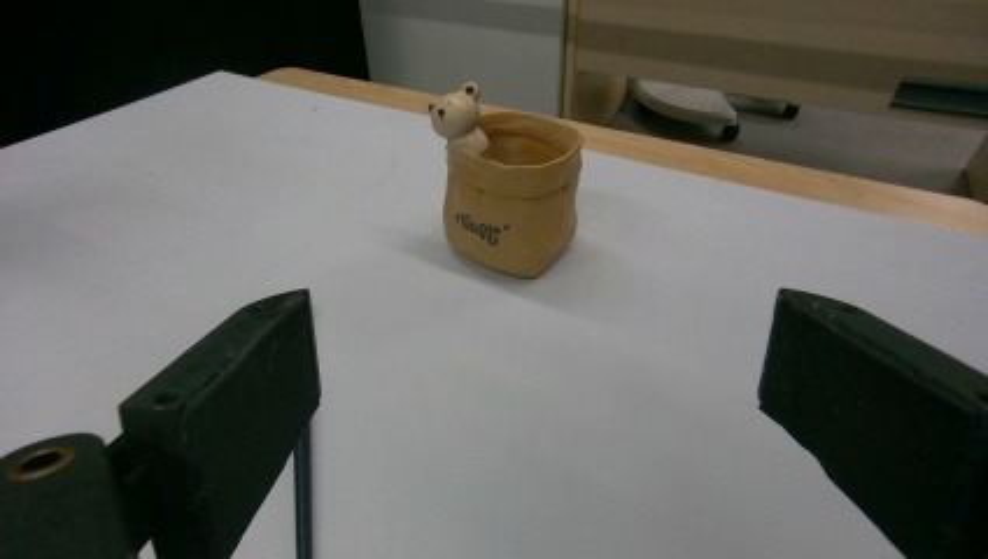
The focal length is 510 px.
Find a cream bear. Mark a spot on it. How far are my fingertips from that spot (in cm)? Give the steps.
Where the fingertips would meet: pixel (533, 308), depth ≈ 11.2 cm
Cream bear: pixel (455, 110), depth ≈ 26.6 cm
Forward = object depth − fingertip depth = 26.6 − 11.2 = 15.4 cm
Right of the fingertips ≈ -2.8 cm
Down from the fingertips ≈ -9.5 cm
Distance = √(forward² + right² + down²) = √(15.4² + (-2.8)² + (-9.5)²) = 18.3 cm
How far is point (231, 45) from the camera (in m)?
1.249
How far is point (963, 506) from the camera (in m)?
0.062
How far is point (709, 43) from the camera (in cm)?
129.0
